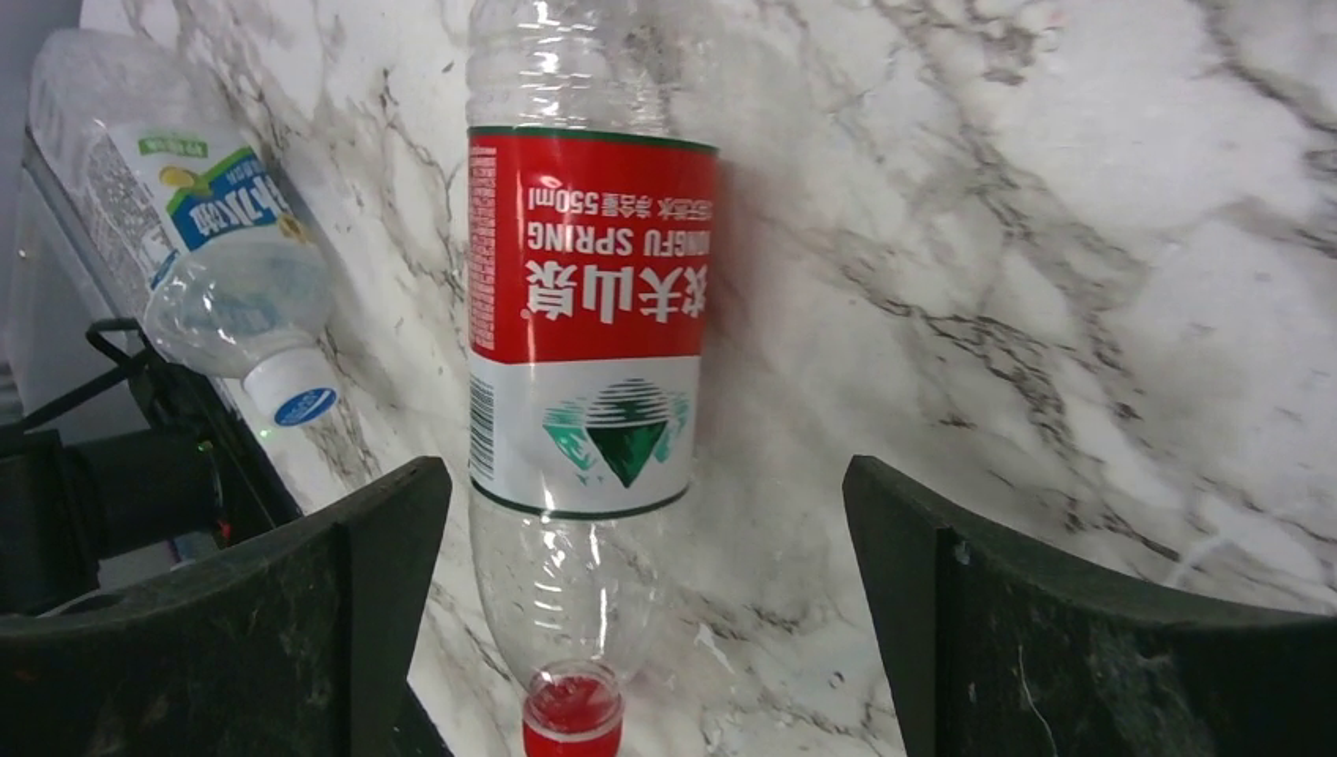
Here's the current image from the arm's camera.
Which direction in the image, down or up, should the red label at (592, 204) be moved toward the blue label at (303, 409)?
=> Down
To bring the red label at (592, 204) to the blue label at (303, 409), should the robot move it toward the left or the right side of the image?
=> Left
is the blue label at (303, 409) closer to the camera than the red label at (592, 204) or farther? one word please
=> Farther
